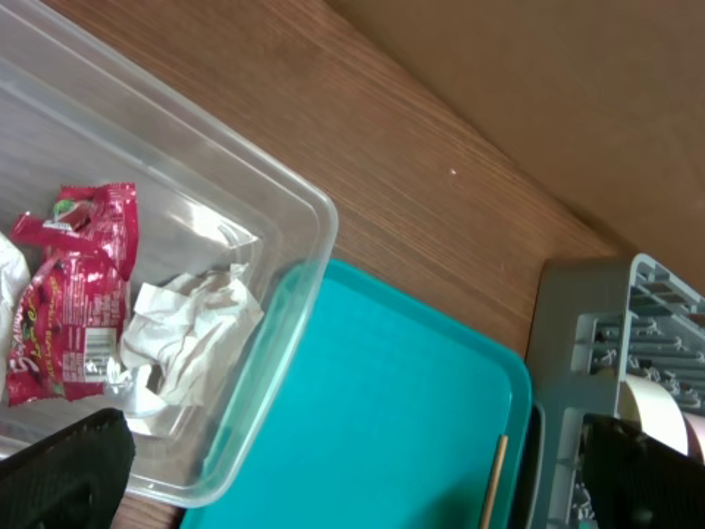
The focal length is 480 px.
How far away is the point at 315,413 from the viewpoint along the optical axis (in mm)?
382

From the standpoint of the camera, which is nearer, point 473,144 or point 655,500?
point 655,500

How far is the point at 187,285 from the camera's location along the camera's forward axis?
1.044 ft

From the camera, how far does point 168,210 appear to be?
13.61 inches

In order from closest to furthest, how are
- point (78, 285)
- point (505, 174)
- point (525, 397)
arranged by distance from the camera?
point (78, 285)
point (525, 397)
point (505, 174)

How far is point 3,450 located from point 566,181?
0.553 metres

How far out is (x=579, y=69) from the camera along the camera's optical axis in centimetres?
40.1

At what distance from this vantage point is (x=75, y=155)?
0.316m

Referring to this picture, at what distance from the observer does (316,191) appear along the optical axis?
0.945ft

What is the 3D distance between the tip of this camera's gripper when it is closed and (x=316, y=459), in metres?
0.309

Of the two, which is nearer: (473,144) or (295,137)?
(295,137)

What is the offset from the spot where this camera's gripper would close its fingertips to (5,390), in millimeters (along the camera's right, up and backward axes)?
(-179, -31, -151)

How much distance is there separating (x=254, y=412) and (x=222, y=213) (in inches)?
6.50

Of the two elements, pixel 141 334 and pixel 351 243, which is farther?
pixel 351 243

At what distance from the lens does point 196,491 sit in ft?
0.792

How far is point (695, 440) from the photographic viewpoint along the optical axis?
0.483m

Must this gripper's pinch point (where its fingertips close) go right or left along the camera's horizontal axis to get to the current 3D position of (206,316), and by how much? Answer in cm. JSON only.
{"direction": "left", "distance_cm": 9.1}

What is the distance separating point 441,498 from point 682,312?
0.368 metres

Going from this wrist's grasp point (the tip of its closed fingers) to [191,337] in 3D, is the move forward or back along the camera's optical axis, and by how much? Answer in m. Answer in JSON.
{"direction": "forward", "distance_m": 0.205}

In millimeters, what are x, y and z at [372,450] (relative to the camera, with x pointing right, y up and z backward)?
(17, -158, -404)

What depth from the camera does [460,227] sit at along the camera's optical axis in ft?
1.602

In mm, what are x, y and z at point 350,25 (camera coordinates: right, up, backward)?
(-2, 224, -447)

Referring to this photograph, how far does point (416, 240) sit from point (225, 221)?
18.2 centimetres

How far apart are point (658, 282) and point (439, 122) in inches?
11.44

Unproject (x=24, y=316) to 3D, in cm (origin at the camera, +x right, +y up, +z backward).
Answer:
(-17.8, -2.8, -25.9)

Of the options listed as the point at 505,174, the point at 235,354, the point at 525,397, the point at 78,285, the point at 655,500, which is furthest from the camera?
the point at 505,174

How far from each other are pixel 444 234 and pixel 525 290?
0.128 meters
